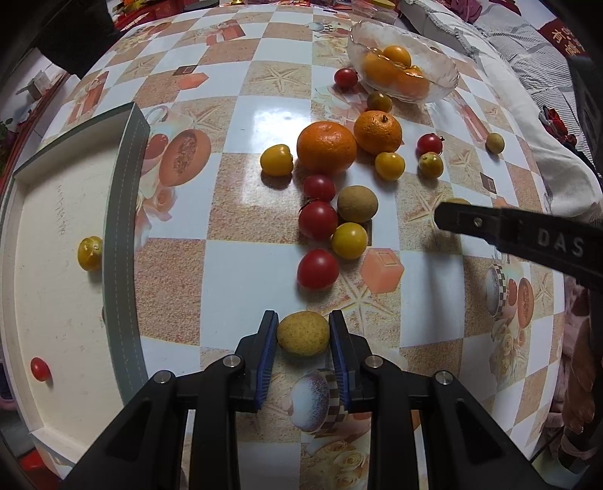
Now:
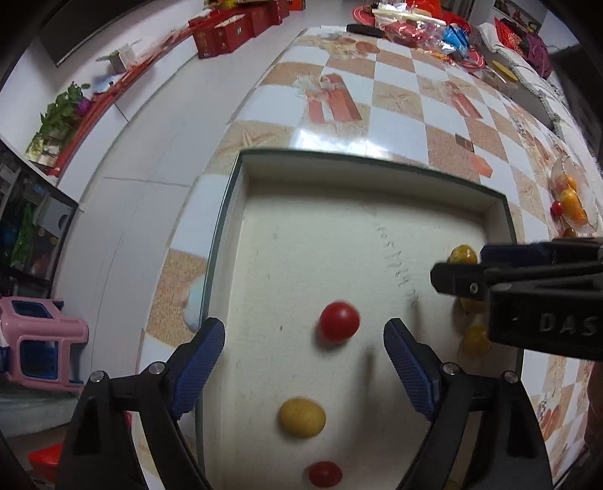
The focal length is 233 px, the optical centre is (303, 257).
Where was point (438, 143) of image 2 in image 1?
[148, 86]
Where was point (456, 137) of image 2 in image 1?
[178, 69]
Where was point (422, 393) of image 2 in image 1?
on the gripper
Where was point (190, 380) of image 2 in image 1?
on the gripper
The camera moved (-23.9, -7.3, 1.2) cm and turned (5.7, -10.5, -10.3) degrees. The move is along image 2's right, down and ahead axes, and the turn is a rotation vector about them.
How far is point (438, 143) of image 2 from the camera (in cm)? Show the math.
Same point in image 1: (148, 86)
Lens distortion: too large to triangulate
Depth by eye ≈ 18.8 cm
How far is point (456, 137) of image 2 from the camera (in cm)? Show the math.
Same point in image 1: (178, 69)
Lens distortion: too large to triangulate
Depth by eye ≈ 19.3 cm
